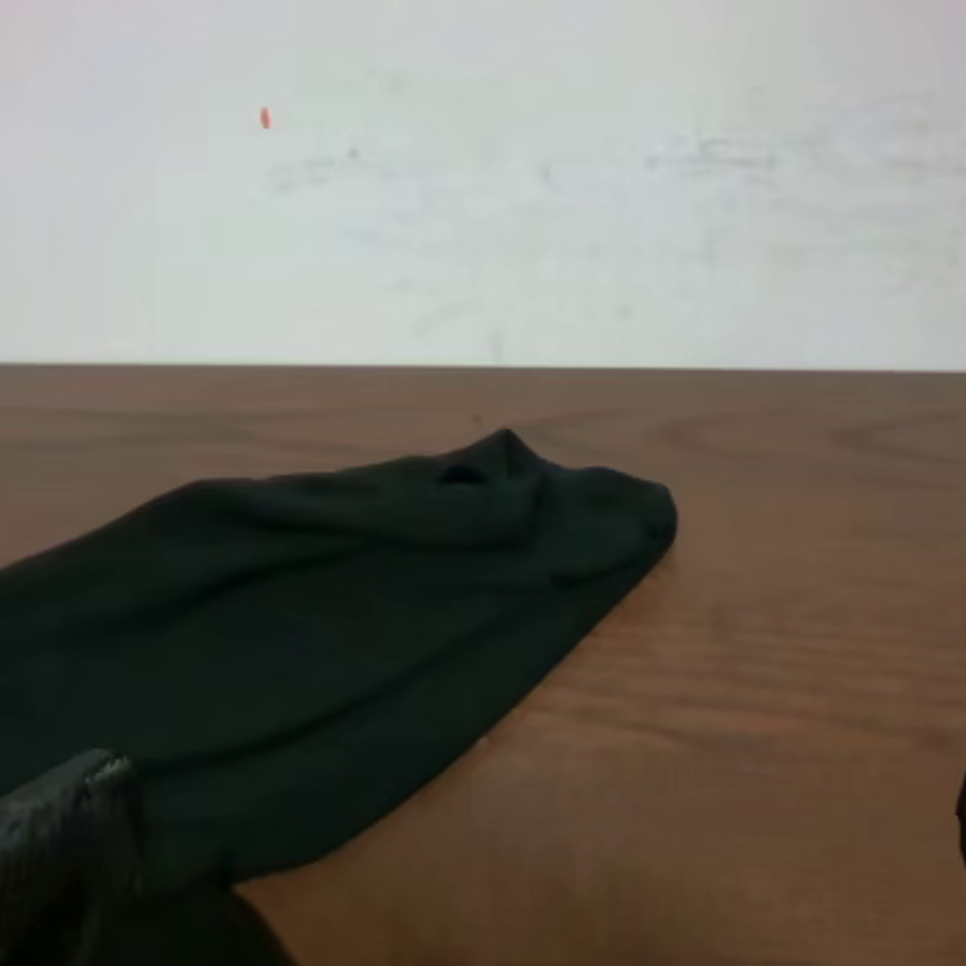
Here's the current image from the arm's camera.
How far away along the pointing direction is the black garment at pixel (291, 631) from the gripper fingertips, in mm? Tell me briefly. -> 221mm more.
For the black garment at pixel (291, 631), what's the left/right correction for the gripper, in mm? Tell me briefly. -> It comes to 108mm to the left.
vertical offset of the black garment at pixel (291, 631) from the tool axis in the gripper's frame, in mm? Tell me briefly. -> Move 138mm down.
